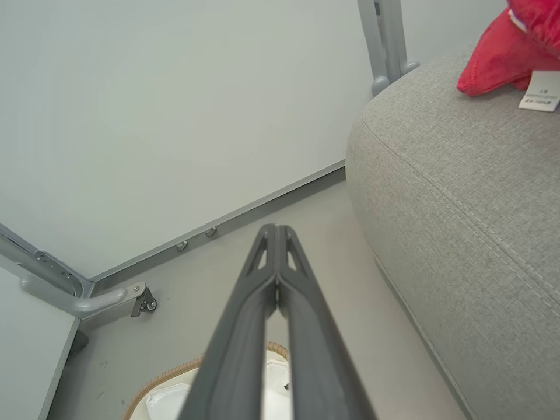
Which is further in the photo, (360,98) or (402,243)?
(360,98)

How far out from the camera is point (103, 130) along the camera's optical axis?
57.5cm

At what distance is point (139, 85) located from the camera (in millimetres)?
538

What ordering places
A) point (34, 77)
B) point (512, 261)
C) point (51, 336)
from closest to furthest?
point (512, 261) < point (34, 77) < point (51, 336)

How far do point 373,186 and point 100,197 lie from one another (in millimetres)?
637

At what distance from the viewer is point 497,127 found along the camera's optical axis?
9.15 inches

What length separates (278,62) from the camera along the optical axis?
0.563m

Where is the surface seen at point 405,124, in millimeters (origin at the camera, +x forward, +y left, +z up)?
(303, -132, 89)

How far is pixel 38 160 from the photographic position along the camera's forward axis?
583 millimetres

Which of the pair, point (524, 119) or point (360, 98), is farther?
point (360, 98)

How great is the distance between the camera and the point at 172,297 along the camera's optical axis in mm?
745

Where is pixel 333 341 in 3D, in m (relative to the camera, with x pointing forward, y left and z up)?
(0.061, -0.011, -0.028)

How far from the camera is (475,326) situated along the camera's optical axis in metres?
0.209

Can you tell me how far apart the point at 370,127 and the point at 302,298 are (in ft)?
1.052

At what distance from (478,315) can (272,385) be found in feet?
1.025

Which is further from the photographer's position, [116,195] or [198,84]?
[116,195]

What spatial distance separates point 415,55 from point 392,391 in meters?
0.631

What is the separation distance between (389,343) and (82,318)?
0.740 m

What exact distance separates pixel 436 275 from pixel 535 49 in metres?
0.185

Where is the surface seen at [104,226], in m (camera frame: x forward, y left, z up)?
(0.716, 0.456, -0.042)

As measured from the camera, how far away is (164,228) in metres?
0.758

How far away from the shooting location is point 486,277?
0.199 metres

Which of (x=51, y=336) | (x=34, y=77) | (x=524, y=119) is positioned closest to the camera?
(x=524, y=119)
